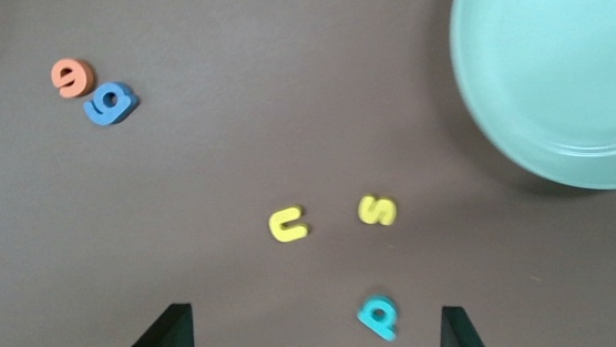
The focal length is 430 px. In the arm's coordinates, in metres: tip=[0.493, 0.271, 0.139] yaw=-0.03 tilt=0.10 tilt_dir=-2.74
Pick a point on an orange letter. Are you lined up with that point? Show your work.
Orange letter: pixel (72, 75)
Going straight down, the gripper lands at: (350, 211)
Gap right in the picture ≈ -0.194 m
Gap up in the picture ≈ 0.098 m
Picture right, in the arm's axes = (cos(yaw), sin(yaw)) = (cos(-0.03), sin(-0.03)) = (1.000, -0.030)
Picture up, in the arm's axes = (-sin(yaw), cos(yaw)) = (0.030, 1.000)
Move = gap right * picture right + gap up * picture up = -0.194 * (1.000, -0.030) + 0.098 * (0.030, 1.000) = (-0.191, 0.104) m
Target = tip + move = (0.493, 0.271) + (-0.191, 0.104) = (0.302, 0.375) m
Distance to move = sqrt((-0.191)^2 + 0.104^2) = 0.217 m
Lined up (within 0.02 m)? 0.217 >= 0.02, so no
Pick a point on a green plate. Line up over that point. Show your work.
Green plate: pixel (591, 36)
Going straight down, the gripper lands at: (350, 211)
Gap right in the picture ≈ 0.156 m
Gap up in the picture ≈ 0.120 m
Picture right, in the arm's axes = (cos(yaw), sin(yaw)) = (cos(-0.03), sin(-0.03)) = (1.000, -0.030)
Picture up, in the arm's axes = (-sin(yaw), cos(yaw)) = (0.030, 1.000)
Move = gap right * picture right + gap up * picture up = 0.156 * (1.000, -0.030) + 0.120 * (0.030, 1.000) = (0.160, 0.115) m
Target = tip + move = (0.493, 0.271) + (0.160, 0.115) = (0.653, 0.386) m
Distance to move = sqrt(0.160^2 + 0.115^2) = 0.197 m
Lined up already (within 0.02 m)? 0.197 >= 0.02, so no
